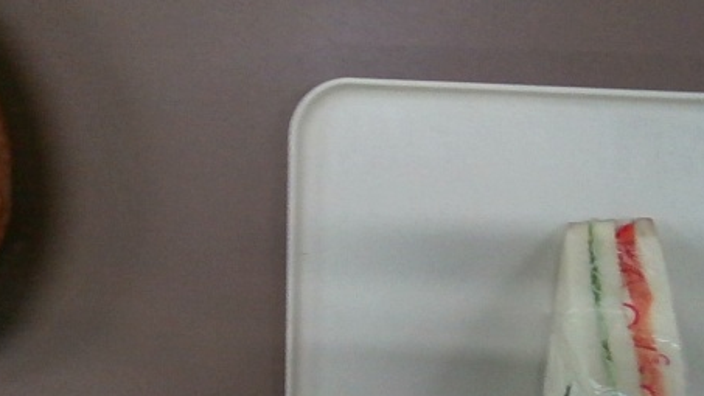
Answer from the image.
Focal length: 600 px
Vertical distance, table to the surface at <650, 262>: 28 mm
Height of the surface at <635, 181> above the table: 0 mm
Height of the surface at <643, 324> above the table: 54 mm
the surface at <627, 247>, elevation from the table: 20 mm
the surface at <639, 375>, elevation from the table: 68 mm
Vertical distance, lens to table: 354 mm
